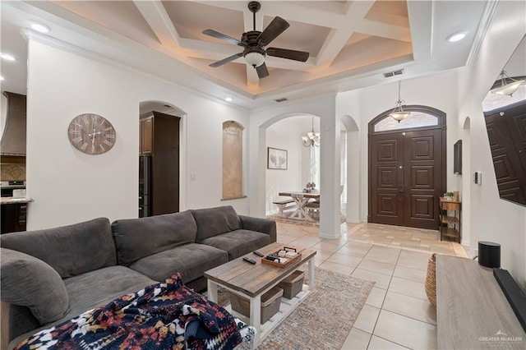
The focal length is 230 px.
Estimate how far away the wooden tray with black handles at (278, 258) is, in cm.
217.8
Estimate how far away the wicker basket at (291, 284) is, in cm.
227.5
